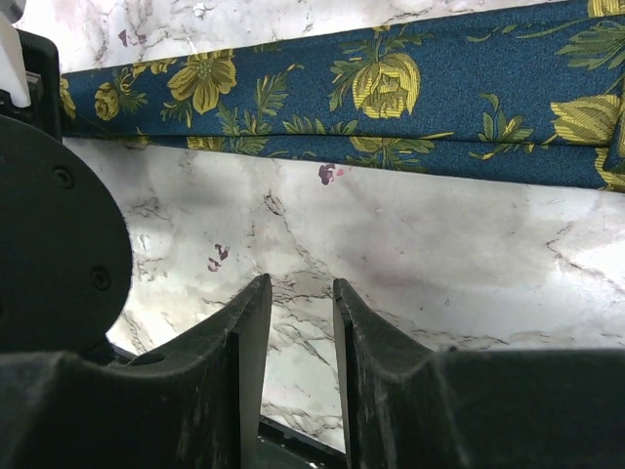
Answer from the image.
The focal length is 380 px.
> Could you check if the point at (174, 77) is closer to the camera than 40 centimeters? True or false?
True
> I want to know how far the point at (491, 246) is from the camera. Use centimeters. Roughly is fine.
14 centimeters
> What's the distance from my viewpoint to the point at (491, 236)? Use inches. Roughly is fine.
5 inches
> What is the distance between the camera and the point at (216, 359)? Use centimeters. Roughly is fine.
8 centimeters
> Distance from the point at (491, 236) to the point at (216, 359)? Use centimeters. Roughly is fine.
11 centimeters
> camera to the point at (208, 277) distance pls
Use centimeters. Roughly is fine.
22 centimeters
